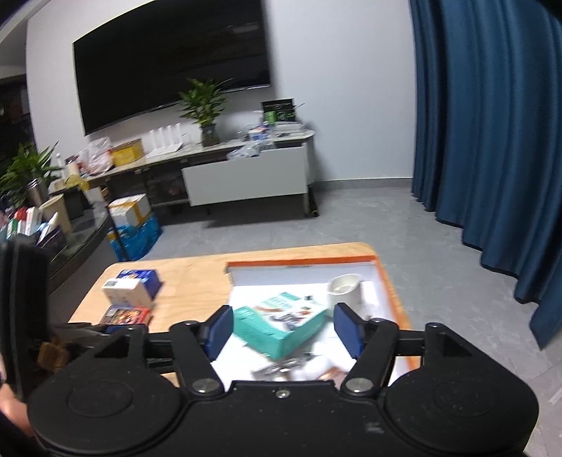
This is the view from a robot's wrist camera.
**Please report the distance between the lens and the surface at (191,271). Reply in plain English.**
The z-distance from the camera to the surface at (191,271) is 46.6 centimetres.

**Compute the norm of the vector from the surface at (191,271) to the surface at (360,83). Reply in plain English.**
distance from the surface at (191,271) to the surface at (360,83) is roughly 147.6 centimetres

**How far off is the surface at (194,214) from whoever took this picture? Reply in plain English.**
The camera sees the surface at (194,214) at a depth of 161.3 centimetres.

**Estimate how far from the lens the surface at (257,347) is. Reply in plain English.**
From the lens, the surface at (257,347) is about 26.0 centimetres away.

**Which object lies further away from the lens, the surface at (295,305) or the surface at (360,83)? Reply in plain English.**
Ranking the surface at (295,305) and the surface at (360,83) by depth, the farther comes out as the surface at (360,83).

